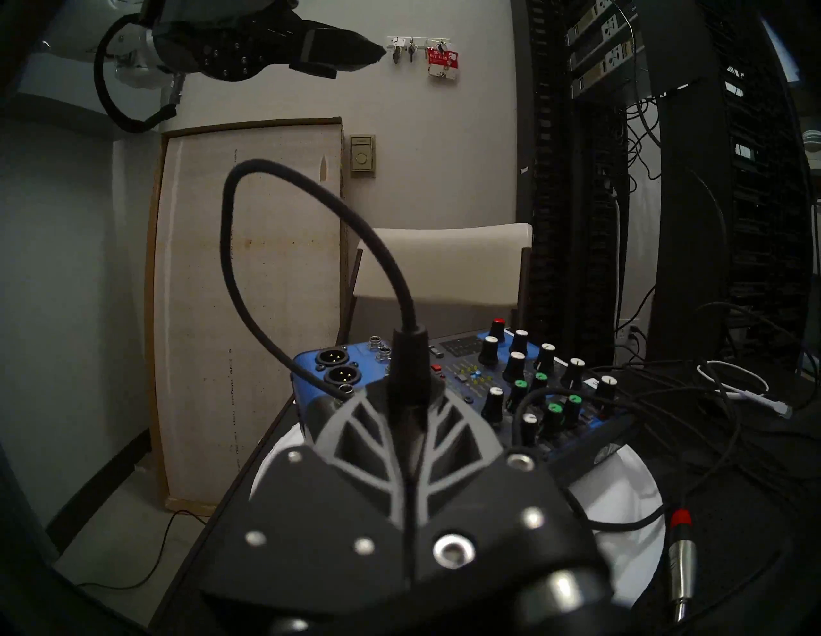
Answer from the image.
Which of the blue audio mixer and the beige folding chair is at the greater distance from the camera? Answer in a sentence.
Of the blue audio mixer and the beige folding chair, the one with the larger depth is the beige folding chair.
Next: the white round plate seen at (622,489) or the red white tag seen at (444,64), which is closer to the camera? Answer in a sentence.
In the comparison between the white round plate seen at (622,489) and the red white tag seen at (444,64), the closer to the camera is the white round plate.
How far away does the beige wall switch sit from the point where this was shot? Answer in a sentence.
The camera sees the beige wall switch at a depth of 99.7 centimetres.
